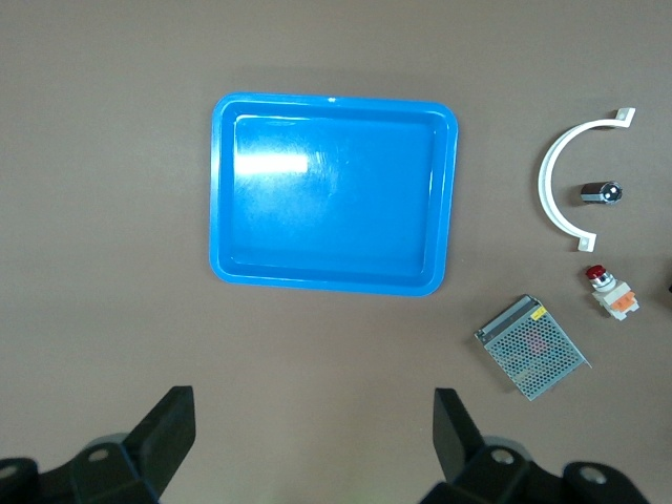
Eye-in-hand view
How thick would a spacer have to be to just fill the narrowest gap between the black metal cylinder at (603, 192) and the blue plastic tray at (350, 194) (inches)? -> 7
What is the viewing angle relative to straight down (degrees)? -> 8
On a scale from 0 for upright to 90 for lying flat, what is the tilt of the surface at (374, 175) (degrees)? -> 90
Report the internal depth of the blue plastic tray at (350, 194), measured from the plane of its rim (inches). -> 1
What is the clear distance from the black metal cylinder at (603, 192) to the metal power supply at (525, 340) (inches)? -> 6
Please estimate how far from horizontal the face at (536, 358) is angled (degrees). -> 6
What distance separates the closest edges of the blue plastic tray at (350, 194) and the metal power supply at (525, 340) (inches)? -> 4
